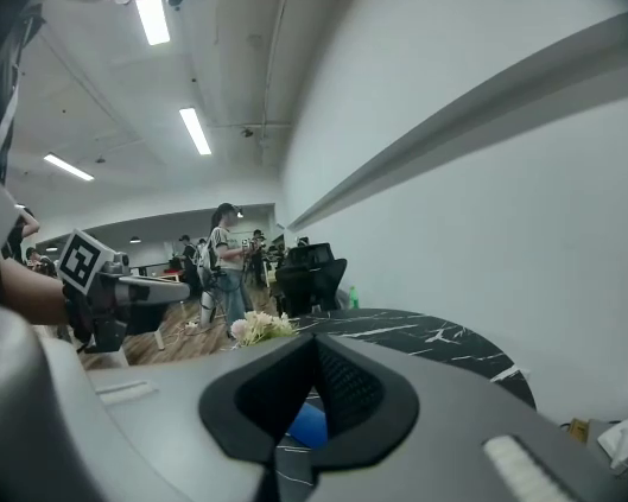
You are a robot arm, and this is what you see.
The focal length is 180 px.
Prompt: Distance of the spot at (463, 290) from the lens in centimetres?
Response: 69 cm

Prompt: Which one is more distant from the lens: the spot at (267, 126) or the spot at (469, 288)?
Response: the spot at (267, 126)

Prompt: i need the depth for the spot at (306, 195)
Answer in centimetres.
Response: 233 cm

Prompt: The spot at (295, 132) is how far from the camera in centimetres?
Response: 243 cm

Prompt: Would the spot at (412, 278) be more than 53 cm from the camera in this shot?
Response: yes

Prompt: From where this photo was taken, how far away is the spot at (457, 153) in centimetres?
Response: 60 cm

